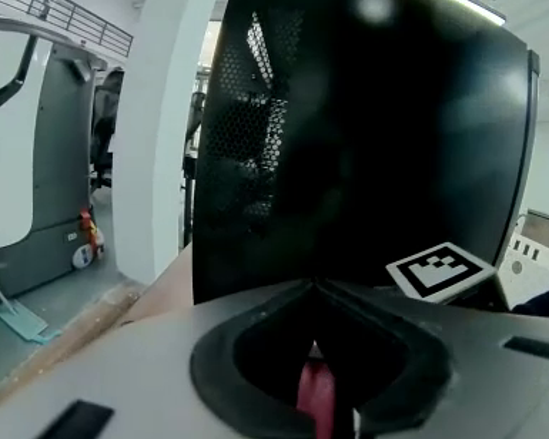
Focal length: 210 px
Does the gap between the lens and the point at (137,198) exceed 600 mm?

Yes.

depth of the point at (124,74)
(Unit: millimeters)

The camera is 752 mm from the point at (124,74).

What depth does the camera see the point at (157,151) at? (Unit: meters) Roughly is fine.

It's roughly 0.85 m from the lens.

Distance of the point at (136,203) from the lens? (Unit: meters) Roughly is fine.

0.94 m from the camera.

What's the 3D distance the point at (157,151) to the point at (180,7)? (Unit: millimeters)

It comes to 624 mm.

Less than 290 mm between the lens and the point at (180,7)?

No.

